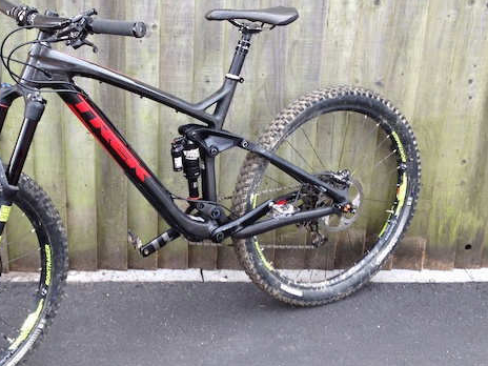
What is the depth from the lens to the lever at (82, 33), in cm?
179.2
